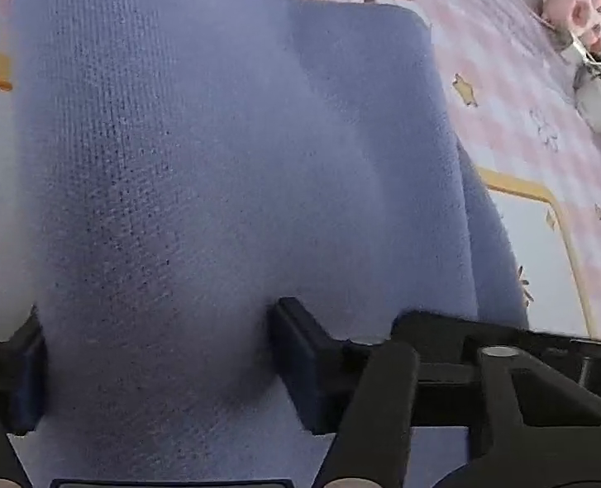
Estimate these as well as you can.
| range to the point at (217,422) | 5.1 in. |
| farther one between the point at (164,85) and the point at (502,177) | The point at (502,177). |
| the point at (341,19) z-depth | 8.6 in. |
